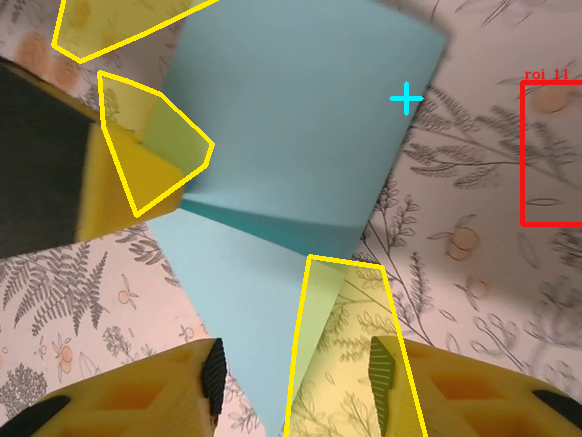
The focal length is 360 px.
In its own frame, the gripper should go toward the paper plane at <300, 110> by 3 mm right and 48 mm up.
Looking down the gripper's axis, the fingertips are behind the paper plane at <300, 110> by 97 mm.
